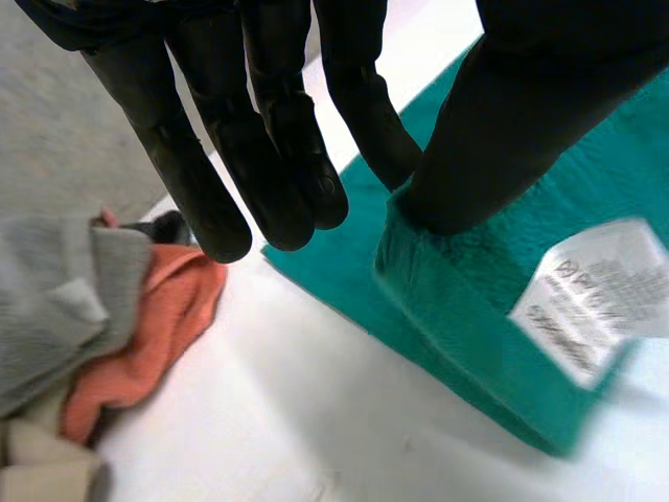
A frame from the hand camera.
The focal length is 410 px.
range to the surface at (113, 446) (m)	0.30
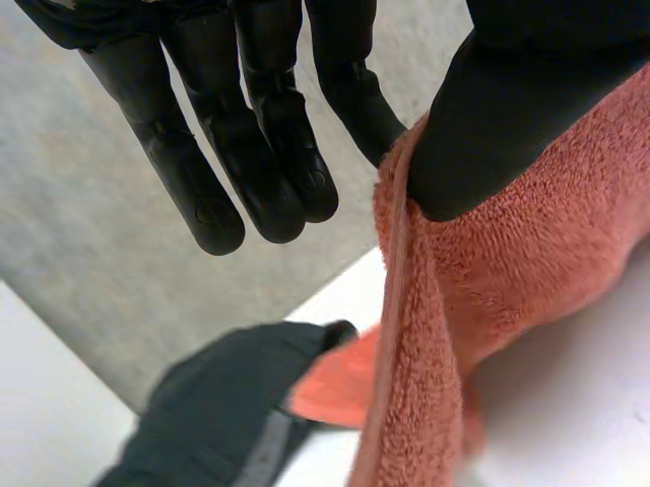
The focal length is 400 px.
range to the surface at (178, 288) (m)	0.64
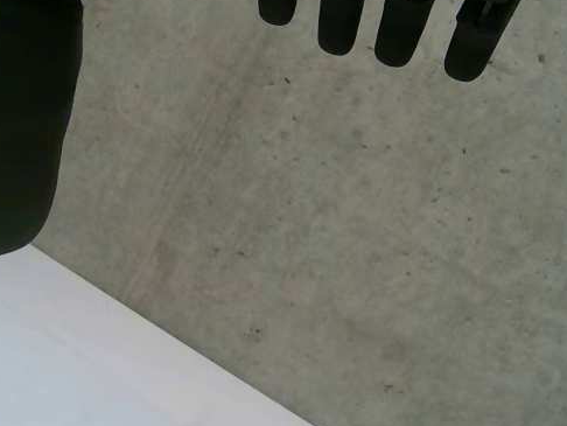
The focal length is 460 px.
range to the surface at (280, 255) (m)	0.68
